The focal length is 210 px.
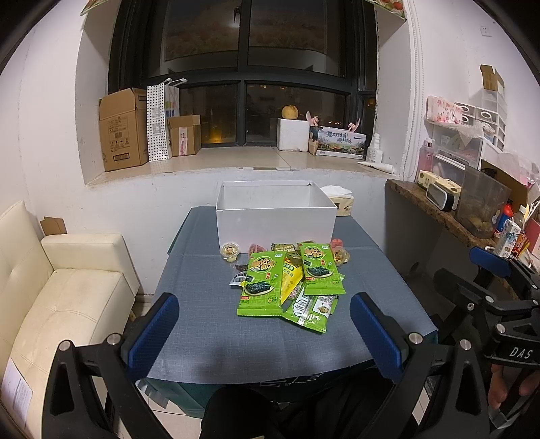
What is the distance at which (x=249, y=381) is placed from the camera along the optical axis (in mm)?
249

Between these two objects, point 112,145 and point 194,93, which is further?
point 194,93

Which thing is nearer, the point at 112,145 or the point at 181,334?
the point at 181,334

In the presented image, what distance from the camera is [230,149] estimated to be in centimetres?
109.5

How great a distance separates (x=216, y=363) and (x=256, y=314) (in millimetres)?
111

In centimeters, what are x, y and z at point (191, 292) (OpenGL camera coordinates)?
(-15.1, -11.9, -39.3)

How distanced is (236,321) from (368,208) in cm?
81.2

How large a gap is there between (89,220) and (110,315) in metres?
0.462

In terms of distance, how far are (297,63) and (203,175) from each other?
95.7cm

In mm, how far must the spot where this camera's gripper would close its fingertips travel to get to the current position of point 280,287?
234

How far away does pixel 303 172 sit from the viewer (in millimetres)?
769

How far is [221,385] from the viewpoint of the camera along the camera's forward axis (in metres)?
0.244

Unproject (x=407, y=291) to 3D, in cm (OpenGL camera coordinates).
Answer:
(33.5, -13.8, -39.7)

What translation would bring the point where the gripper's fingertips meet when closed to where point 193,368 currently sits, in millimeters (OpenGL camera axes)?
(-112, -172, -127)

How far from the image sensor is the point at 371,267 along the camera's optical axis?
1.557 ft

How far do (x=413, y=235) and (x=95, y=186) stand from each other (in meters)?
1.691

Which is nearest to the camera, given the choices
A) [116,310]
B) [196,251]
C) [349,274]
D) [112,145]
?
[349,274]

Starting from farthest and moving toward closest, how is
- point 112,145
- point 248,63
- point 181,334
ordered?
1. point 248,63
2. point 112,145
3. point 181,334

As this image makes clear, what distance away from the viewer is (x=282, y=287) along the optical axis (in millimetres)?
379

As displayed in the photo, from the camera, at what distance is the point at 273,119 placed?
1.149m

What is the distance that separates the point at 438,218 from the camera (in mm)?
534

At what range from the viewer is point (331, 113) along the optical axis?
3.793 feet

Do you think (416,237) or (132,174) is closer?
(132,174)

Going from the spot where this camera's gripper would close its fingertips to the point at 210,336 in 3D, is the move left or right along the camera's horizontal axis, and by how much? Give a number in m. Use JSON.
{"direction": "left", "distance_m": 0.093}

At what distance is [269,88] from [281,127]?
323 mm

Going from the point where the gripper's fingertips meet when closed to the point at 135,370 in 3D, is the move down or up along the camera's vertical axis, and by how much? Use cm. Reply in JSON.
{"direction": "down", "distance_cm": 2.0}

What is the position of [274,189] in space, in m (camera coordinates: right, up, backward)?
(0.026, 0.141, -0.646)
